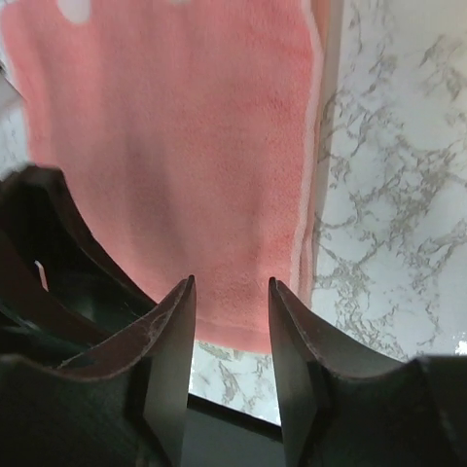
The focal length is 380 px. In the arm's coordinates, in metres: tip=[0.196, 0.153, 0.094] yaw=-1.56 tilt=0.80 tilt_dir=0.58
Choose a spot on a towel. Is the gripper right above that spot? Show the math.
Towel: pixel (171, 107)
Where the gripper would land: (298, 245)
Gap right in the image ≈ -0.089 m
Gap up in the image ≈ 0.080 m
Image right, in the arm's axes = (cos(yaw), sin(yaw)) = (cos(-1.56), sin(-1.56)) = (0.011, -1.000)
Image up, in the arm's axes = (-sin(yaw), cos(yaw)) = (1.000, 0.011)
Move = gap right × image right + gap up × image up = -0.089 × (0.011, -1.000) + 0.080 × (1.000, 0.011) = (0.079, 0.090) m
New position = tip + move = (0.196, 0.153) + (0.079, 0.090) = (0.275, 0.243) m
Length of the move = √(0.079² + 0.090²) = 0.120 m
Lined up (within 0.02 m)? 0.120 ≥ 0.02, so no
